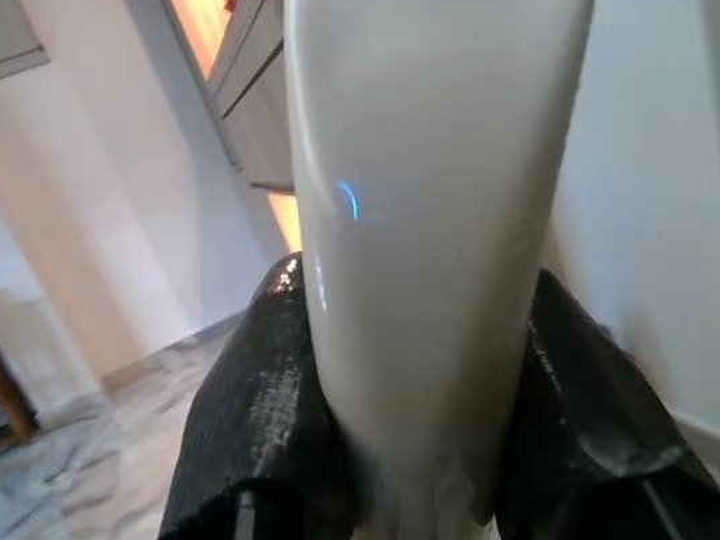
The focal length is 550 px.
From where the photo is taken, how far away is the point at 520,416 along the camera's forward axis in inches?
2.45

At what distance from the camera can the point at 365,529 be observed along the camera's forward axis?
66 mm

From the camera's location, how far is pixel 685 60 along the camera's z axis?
0.89 meters

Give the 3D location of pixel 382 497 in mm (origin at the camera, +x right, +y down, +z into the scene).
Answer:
(3, 26, 62)

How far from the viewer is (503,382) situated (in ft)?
0.19

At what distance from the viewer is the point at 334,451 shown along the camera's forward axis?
5.9cm

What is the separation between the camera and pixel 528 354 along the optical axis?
0.208 feet

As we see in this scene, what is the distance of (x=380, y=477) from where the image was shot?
2.40 inches

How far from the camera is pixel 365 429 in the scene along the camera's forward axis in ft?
0.19

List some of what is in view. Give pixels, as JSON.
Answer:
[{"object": "dustpan handle", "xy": [434, 203]}]

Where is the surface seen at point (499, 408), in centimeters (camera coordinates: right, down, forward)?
(1.5, 1.5, 5.9)
